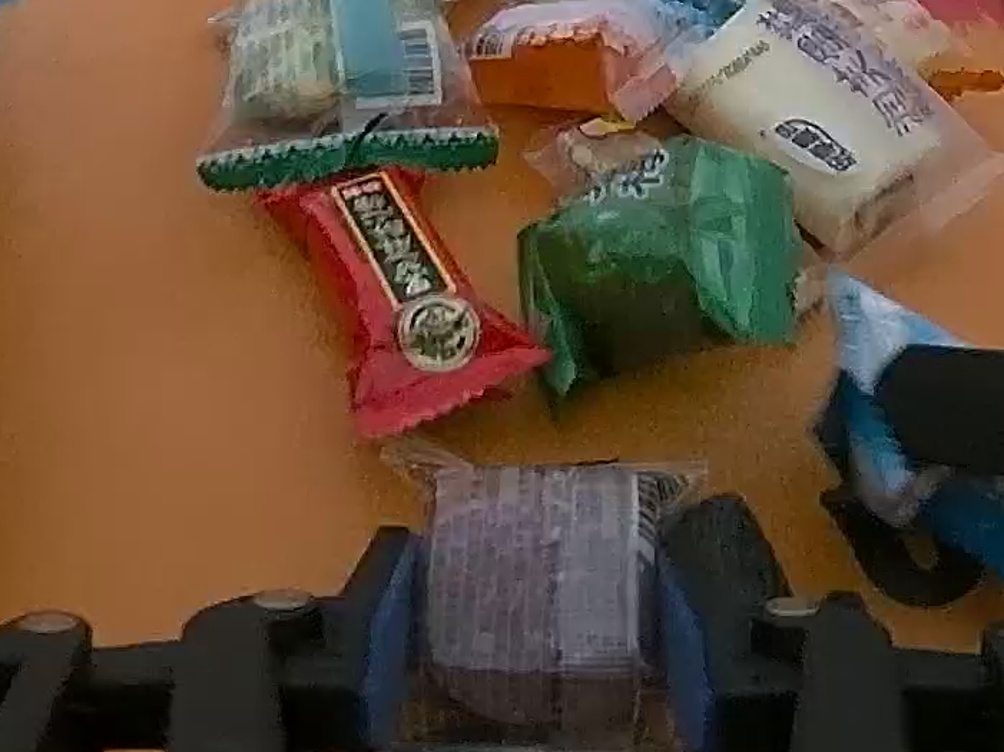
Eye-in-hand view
**Suppose the blue packet near (x=867, y=456) gets packed so it sits right over the red packet near (x=417, y=294). In the photo, does the blue packet near (x=867, y=456) move left or right?**
Left

**Tapping the green packet near (x=668, y=251) on its left side as the camera sees it: will that move the green packet near (x=668, y=251) away from the blue packet near (x=867, y=456)?**
No

**If a robot correctly reported which side of the red packet near (x=417, y=294) the green packet near (x=668, y=251) is on, what did it report, right or left?**
Right

**Going from the bottom of the image toward the top, which do you get to later: the red packet near (x=417, y=294) or the orange packet near (x=567, y=58)?**
The orange packet

